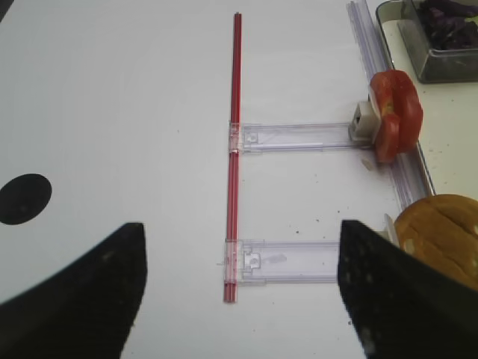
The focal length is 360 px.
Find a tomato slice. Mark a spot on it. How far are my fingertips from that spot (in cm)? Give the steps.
Where the fingertips would meet: pixel (242, 246), depth ≈ 12.1 cm
Tomato slice: pixel (387, 140), depth ≈ 33.9 cm
Ahead = object depth − fingertip depth = 33.9 − 12.1 = 21.8 cm
Right of the fingertips ≈ 13.5 cm
Down from the fingertips ≈ -4.8 cm
Distance = √(ahead² + right² + down²) = √(21.8² + 13.5² + (-4.8)²) = 26.1 cm
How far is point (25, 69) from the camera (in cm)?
50.0
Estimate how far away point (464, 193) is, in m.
0.353
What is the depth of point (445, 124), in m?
0.399
